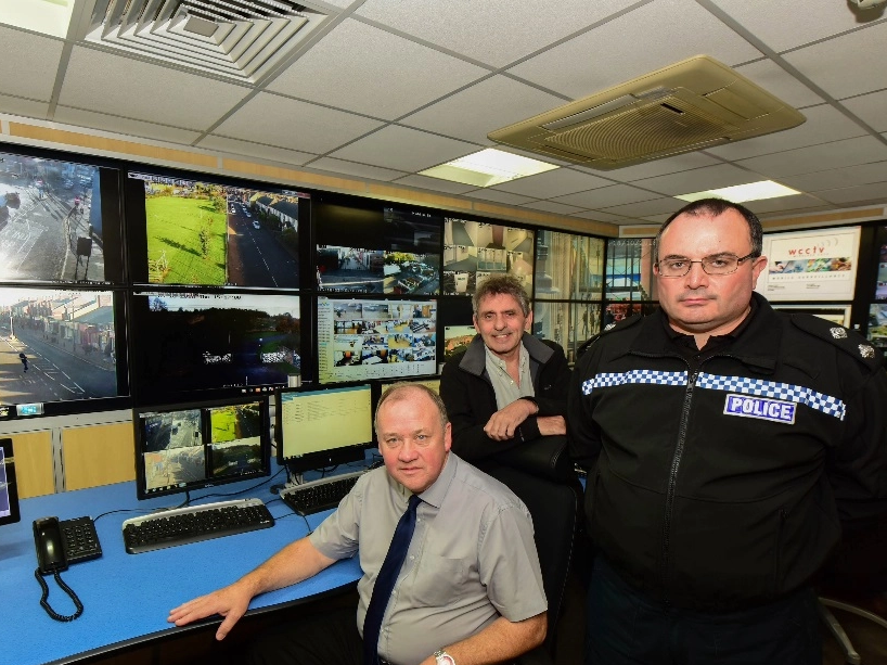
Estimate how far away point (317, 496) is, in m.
2.21
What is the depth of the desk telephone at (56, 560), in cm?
167.8
